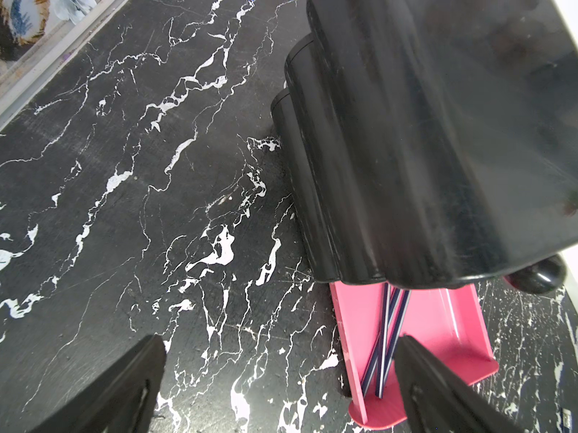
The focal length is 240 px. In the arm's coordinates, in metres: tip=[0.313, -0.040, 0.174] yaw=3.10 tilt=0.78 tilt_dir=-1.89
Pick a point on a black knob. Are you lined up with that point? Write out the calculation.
Black knob: pixel (539, 278)
Where the gripper would land if it went straight down: (238, 310)
Gap right in the picture: about 0.164 m
Gap up in the picture: about 0.026 m
Picture right, in the arm's axes = (cos(yaw), sin(yaw)) = (cos(3.10), sin(3.10)) = (-0.999, 0.042)
Picture up, in the arm's axes = (-sin(yaw), cos(yaw)) = (-0.042, -0.999)
Move = gap right * picture right + gap up * picture up = 0.164 * (-0.999, 0.042) + 0.026 * (-0.042, -0.999) = (-0.165, -0.019) m
Target = tip + move = (0.313, -0.040) + (-0.165, -0.019) = (0.148, -0.059) m
Length of the move = sqrt((-0.165)^2 + (-0.019)^2) = 0.166 m
Lined up (within 0.02 m)? 0.166 >= 0.02, so no
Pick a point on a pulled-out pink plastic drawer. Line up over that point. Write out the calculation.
Pulled-out pink plastic drawer: pixel (443, 319)
Where the gripper would land if it went straight down: (238, 310)
Gap right in the picture: about 0.248 m
Gap up in the picture: about -0.016 m
Picture right, in the arm's axes = (cos(yaw), sin(yaw)) = (cos(3.10), sin(3.10)) = (-0.999, 0.042)
Picture up, in the arm's axes = (-sin(yaw), cos(yaw)) = (-0.042, -0.999)
Move = gap right * picture right + gap up * picture up = 0.248 * (-0.999, 0.042) + (-0.016) * (-0.042, -0.999) = (-0.247, 0.026) m
Target = tip + move = (0.313, -0.040) + (-0.247, 0.026) = (0.066, -0.014) m
Length of the move = sqrt((-0.247)^2 + 0.026^2) = 0.248 m
Lined up already (within 0.02 m)? 0.248 >= 0.02, so no
